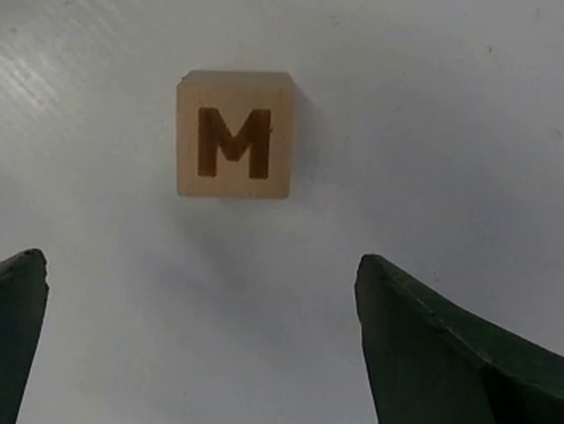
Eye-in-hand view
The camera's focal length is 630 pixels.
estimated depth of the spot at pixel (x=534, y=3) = 0.178 m.
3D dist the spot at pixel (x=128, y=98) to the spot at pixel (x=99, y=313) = 0.073 m.
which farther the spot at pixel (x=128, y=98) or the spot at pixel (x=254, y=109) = The spot at pixel (x=128, y=98).
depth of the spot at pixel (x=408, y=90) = 0.185 m.
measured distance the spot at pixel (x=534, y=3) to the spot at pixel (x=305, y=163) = 0.077 m.
